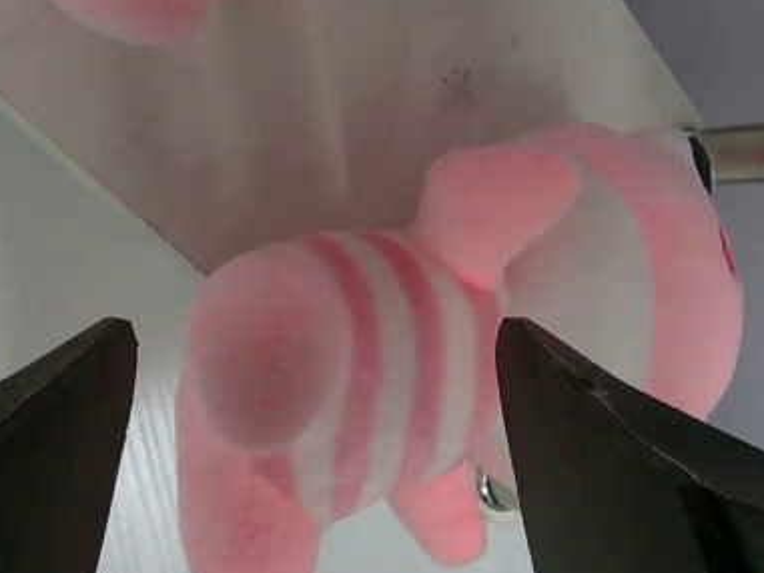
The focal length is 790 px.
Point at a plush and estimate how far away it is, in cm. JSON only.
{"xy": [337, 383], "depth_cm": 17.6}
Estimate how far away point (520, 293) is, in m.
0.209
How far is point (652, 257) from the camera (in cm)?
20.9
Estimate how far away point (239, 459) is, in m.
0.180
